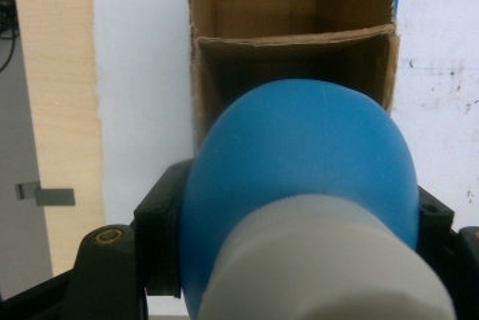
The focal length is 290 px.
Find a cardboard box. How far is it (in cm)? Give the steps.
Location: (265, 42)
Edge pixels: (191, 73), (395, 69)
Size in the image = sqrt((395 - 191)**2 + (73 - 69)**2) = 204 px
Real size ~ 10.0 cm
Distance from the camera = focal length * real size / size in the image = 290 * 10.0 / 204 = 14.2 cm
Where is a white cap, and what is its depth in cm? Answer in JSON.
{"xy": [308, 229], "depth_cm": 5.3}
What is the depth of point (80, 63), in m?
0.309
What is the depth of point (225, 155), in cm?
7.4
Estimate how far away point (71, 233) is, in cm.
35.5
